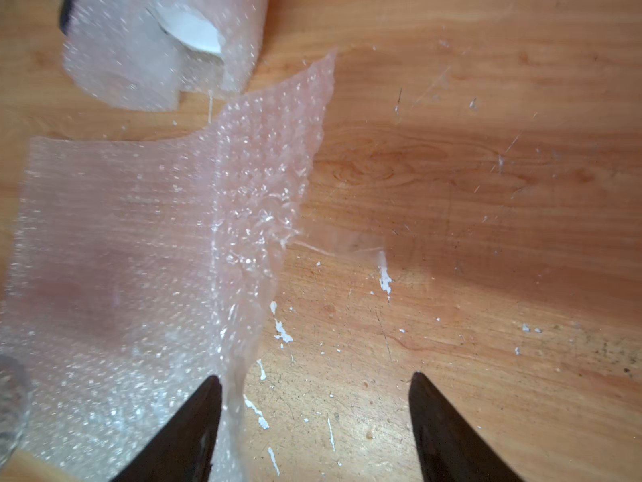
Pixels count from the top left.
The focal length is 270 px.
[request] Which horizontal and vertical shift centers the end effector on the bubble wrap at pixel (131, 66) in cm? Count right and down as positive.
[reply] [-15.4, -10.5]
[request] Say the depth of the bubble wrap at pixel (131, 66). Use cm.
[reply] 22.1
